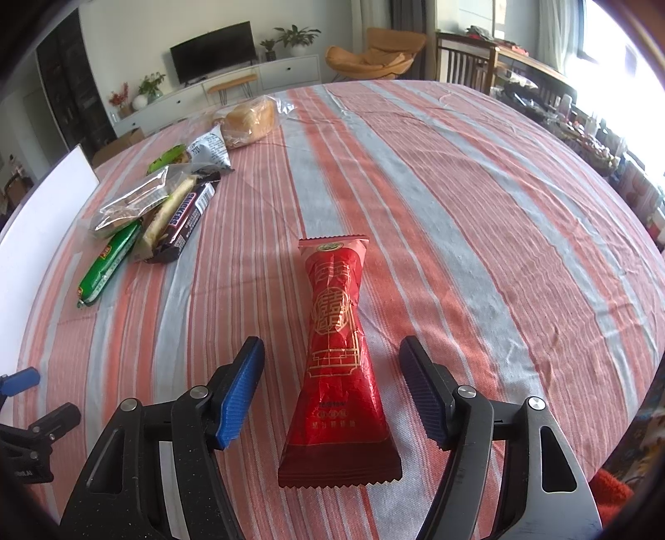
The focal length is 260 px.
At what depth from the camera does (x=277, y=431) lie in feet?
0.341

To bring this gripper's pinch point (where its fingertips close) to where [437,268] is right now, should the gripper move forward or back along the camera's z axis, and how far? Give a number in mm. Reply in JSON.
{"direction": "forward", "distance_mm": 20}

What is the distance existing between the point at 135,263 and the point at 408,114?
0.385m

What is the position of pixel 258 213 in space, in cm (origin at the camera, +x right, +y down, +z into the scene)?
(-5.6, -4.9, 19.5)

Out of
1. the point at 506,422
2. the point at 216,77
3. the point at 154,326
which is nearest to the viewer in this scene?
the point at 506,422

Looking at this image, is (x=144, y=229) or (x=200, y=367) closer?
(x=200, y=367)

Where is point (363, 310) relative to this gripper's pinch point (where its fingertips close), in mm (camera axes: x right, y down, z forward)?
(18, -17, 9)

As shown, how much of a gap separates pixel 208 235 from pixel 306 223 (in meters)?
0.080

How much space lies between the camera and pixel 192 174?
202 mm

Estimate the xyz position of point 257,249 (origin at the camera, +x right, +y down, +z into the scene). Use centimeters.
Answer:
(-4.9, -1.8, 17.2)

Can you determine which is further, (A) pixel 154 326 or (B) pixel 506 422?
(A) pixel 154 326

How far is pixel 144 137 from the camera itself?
76.41 inches

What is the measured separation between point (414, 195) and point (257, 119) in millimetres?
197

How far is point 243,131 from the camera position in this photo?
0.243 meters

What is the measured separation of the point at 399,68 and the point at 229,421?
2.039 metres

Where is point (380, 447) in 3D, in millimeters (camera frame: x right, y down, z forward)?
(17, 57, 70)

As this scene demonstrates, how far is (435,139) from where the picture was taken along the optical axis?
0.255 meters

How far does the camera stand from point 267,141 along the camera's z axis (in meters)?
0.280

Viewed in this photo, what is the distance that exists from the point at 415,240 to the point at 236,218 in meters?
0.138

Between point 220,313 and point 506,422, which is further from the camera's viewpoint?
point 220,313

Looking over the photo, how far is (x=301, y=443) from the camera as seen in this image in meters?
0.071

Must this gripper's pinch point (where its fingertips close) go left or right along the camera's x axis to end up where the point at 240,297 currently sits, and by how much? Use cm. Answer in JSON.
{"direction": "left", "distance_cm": 5.5}

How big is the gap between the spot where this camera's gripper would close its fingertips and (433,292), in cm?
6.6

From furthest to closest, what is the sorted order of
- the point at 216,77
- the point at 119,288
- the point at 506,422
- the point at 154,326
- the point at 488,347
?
the point at 216,77, the point at 119,288, the point at 154,326, the point at 488,347, the point at 506,422

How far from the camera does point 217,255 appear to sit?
0.567 ft

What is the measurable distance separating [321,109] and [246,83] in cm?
241.2

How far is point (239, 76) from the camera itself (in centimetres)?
184.6
